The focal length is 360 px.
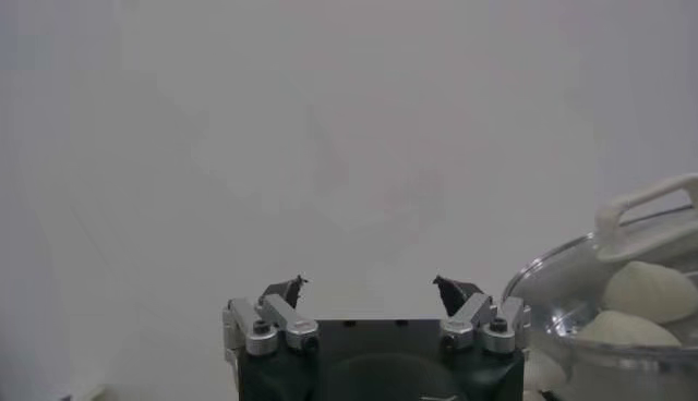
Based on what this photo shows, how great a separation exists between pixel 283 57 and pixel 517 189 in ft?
1.566

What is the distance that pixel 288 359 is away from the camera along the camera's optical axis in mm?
146

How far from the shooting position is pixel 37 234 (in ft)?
2.056

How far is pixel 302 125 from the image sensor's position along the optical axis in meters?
0.629

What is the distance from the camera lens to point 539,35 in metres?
0.627

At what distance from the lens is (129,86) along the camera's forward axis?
2.038ft

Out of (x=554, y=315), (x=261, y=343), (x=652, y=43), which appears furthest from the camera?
(x=652, y=43)

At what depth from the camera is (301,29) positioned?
63.2 centimetres

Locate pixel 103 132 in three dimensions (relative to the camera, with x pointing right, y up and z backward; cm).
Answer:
(-43.3, 12.2, -62.2)

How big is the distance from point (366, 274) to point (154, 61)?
20.76 inches

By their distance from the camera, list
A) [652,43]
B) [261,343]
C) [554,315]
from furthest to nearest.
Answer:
[652,43] > [554,315] > [261,343]

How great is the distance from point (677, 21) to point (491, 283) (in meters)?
0.558

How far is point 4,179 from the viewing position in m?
0.621

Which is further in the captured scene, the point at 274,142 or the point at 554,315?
the point at 274,142

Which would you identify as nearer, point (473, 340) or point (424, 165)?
point (473, 340)

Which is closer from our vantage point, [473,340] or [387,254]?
[473,340]

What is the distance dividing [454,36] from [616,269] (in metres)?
0.450

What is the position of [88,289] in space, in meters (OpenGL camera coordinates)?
(-0.467, -0.155, -0.633)

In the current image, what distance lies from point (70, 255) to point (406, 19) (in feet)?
2.386

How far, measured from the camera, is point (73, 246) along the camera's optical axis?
2.064ft

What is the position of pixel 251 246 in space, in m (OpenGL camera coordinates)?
(-0.176, -0.079, -0.635)

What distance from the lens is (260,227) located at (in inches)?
24.94

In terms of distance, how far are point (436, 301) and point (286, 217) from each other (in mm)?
309
